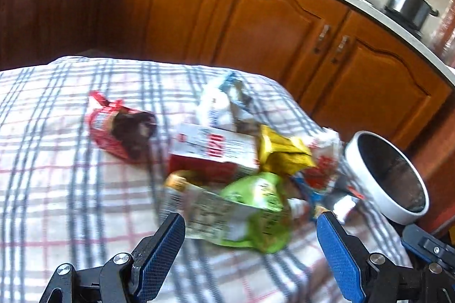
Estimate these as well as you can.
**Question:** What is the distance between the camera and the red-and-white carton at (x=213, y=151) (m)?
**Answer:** ~0.210 m

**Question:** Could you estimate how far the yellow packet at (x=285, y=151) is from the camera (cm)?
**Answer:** ~21.4 cm

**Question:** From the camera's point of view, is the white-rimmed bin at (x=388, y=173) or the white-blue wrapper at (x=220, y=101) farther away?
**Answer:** The white-rimmed bin

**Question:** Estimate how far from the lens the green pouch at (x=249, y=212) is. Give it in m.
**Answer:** ~0.178 m

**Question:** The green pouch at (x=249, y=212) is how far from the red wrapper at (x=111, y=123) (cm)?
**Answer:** ~13.5 cm

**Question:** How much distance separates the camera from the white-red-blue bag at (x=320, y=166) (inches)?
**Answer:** ~10.0 in

